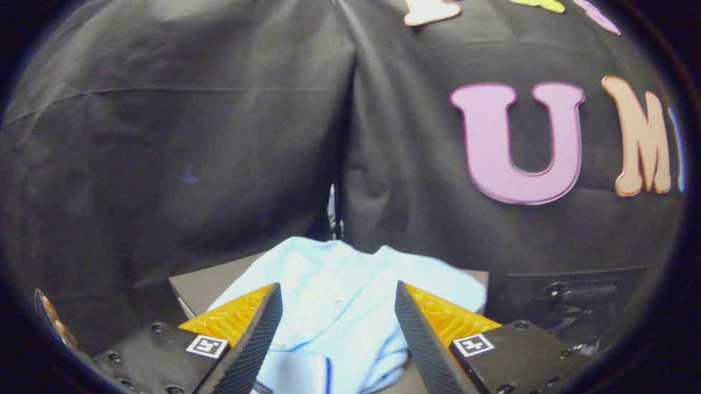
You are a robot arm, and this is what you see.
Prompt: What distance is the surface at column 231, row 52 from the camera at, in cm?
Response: Approx. 31.7 centimeters.

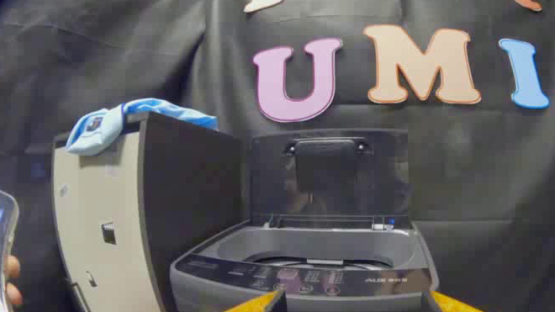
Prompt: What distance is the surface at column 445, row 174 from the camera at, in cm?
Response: Approx. 65.4 centimeters.

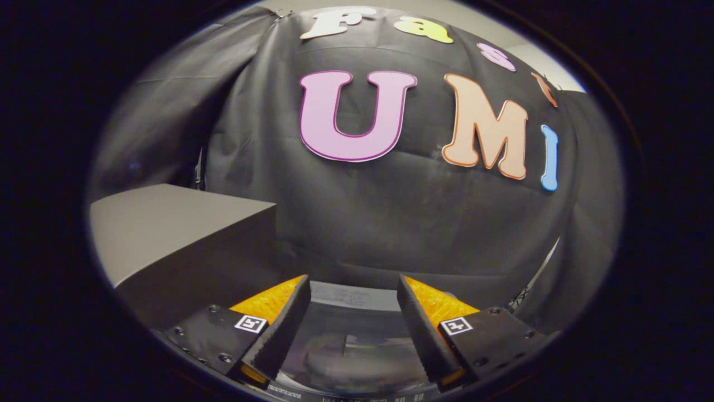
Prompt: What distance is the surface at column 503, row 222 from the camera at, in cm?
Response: Approx. 44.6 centimeters.

